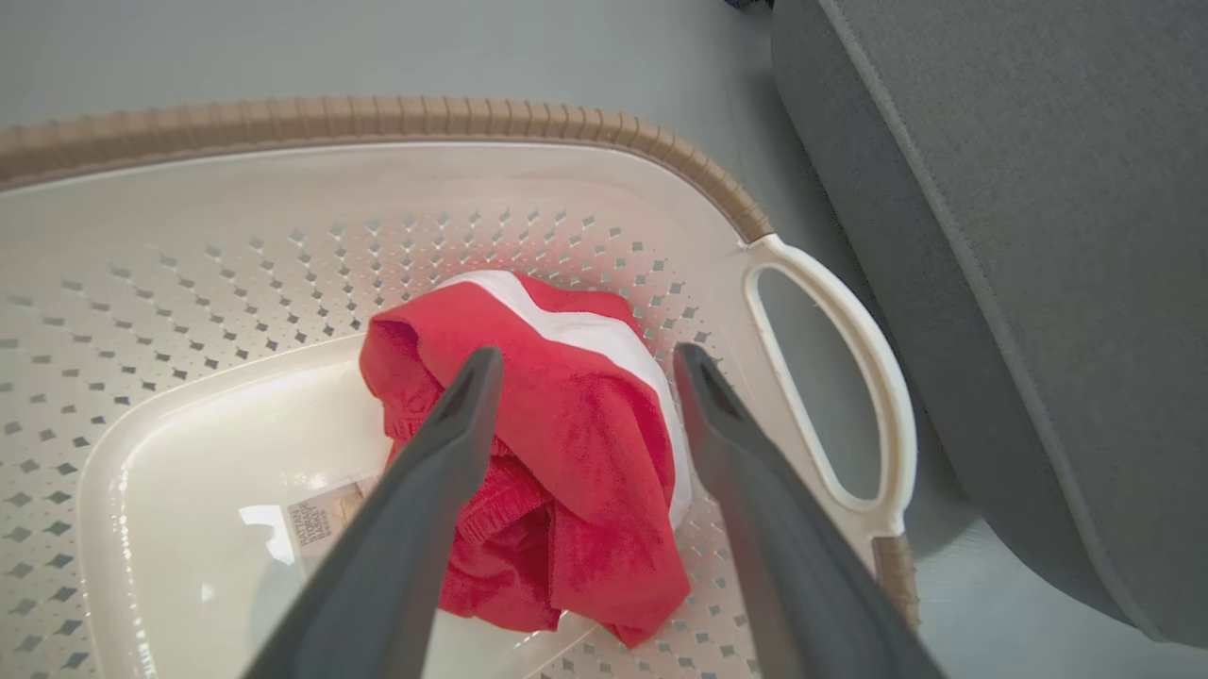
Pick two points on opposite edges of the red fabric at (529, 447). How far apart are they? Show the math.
Physical size ≈ 14.3 cm
Opposite edges: (476, 285), (586, 616)
Apparent size = √((586 − 476)² + (616 − 285)²) = 349 px
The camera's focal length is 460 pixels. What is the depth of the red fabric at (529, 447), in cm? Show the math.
Distance = focal length × physical size / apparent size = 460 × 14.3 / 349 = 18.8 cm
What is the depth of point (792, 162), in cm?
45.7
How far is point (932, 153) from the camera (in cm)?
28.7
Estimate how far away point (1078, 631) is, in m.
0.420
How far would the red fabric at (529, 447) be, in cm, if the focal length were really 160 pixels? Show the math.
Distance = focal length × physical size / apparent size = 160 × 14.3 / 349 = 6.6 cm
